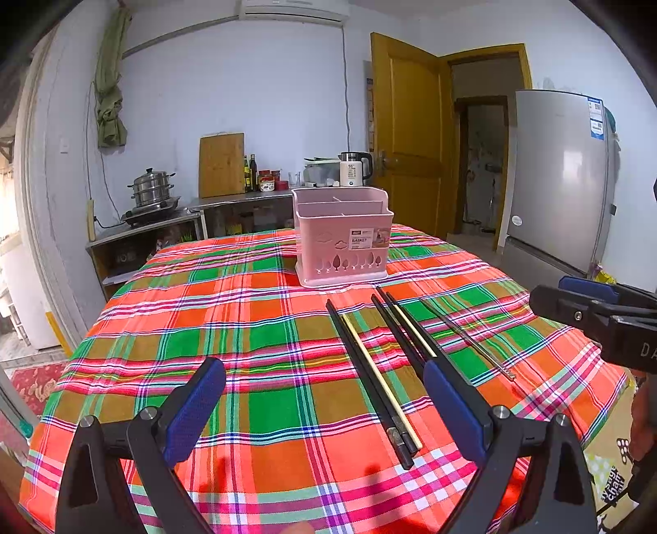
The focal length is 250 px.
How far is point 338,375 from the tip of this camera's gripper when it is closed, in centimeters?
11.4

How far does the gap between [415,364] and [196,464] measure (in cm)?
22.2

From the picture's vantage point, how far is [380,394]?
0.683 feet

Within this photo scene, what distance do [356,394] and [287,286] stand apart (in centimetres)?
22.2

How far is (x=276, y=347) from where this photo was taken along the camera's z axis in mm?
267

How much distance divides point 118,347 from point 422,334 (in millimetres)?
390

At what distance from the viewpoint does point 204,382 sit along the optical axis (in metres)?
0.085

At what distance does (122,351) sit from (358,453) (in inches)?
11.75

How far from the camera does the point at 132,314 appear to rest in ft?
1.017

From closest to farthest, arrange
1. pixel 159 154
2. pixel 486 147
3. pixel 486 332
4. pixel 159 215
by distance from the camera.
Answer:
1. pixel 486 332
2. pixel 159 215
3. pixel 159 154
4. pixel 486 147

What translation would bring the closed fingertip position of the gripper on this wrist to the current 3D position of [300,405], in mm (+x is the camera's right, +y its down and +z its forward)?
(-21, 67, 69)

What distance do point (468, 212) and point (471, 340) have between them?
379.8 cm

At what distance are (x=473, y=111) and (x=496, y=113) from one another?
40.9cm

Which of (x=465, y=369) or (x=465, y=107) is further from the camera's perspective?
(x=465, y=107)

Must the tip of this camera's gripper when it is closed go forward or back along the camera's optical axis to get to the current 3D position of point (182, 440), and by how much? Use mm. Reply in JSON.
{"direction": "back", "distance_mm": 69}

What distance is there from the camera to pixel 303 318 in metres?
0.316

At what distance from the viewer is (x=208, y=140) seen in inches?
53.91

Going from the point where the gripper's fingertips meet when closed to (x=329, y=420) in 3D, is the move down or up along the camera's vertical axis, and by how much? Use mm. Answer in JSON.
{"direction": "down", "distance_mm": 74}

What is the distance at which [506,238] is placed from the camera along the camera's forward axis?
1019 millimetres

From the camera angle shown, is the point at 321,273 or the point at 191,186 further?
the point at 191,186

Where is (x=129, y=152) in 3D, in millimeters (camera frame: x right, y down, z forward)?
(-1365, -938, 1158)

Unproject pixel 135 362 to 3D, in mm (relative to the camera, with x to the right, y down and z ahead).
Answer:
(-226, 89, 227)

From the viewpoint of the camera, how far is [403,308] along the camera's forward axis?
32.7 cm

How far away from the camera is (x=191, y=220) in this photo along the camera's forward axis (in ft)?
4.047

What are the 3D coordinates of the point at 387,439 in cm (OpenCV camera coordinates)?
(4.8, 11.9, 16.7)

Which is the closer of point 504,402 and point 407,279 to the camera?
point 504,402

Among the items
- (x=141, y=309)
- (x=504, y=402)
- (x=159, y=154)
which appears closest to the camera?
(x=504, y=402)
